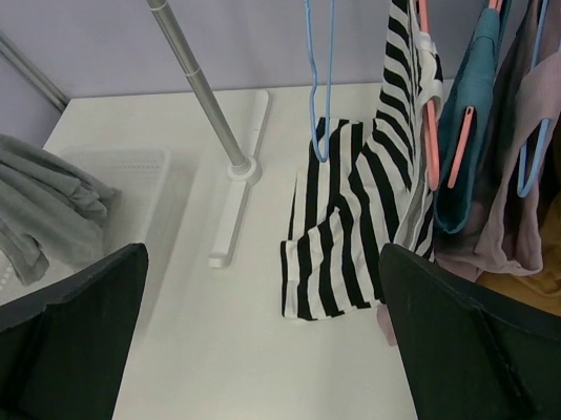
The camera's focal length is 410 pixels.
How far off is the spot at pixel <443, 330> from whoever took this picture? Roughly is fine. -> The camera is 10 centimeters from the spot at pixel <443, 330>.
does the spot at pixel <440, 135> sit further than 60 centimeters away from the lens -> no
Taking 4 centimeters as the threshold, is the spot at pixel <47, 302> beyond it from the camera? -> yes
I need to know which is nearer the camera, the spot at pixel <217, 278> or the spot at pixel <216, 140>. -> Going with the spot at pixel <217, 278>.
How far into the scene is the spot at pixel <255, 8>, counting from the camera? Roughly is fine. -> It's about 68 centimeters away.
